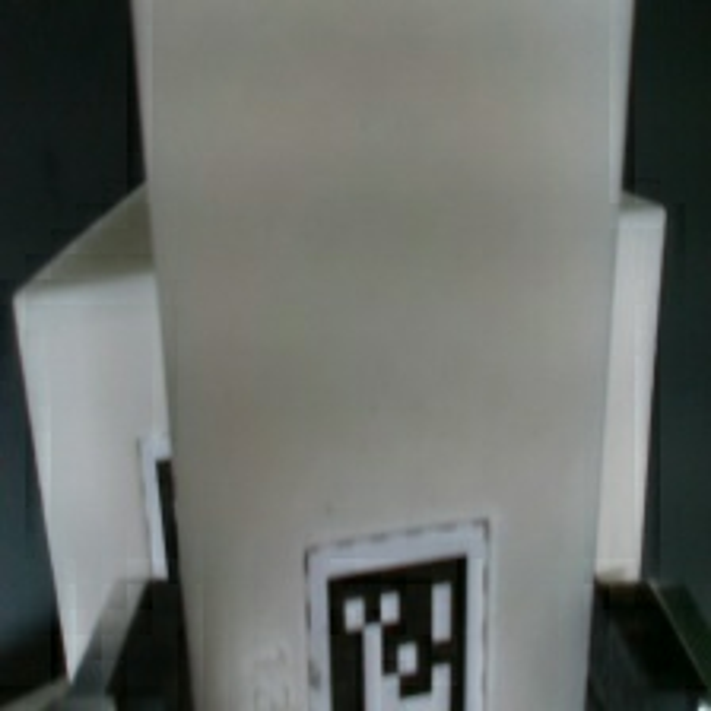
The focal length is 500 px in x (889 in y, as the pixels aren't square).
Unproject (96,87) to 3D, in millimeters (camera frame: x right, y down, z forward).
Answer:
(-108, -60, 205)

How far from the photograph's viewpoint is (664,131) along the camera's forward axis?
0.24m

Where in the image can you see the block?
(382,318)

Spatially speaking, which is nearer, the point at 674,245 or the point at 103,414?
the point at 103,414

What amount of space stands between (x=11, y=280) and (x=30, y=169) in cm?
2.8

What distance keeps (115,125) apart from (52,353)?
122mm

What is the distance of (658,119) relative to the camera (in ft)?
0.79

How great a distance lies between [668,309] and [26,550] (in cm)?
31.7

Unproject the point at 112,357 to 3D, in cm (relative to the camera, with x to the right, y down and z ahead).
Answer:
(-5.3, 0.1, 10.7)

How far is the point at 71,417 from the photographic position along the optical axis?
0.352ft

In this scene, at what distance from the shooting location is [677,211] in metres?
0.25

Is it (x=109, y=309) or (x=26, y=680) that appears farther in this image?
(x=26, y=680)

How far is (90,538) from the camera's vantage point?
0.366 feet

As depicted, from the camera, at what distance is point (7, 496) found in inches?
8.85

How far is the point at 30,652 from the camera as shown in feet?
0.77

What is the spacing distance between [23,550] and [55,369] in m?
0.16

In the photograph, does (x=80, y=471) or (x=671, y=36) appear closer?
(x=80, y=471)

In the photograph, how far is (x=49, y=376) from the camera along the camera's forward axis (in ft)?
0.34
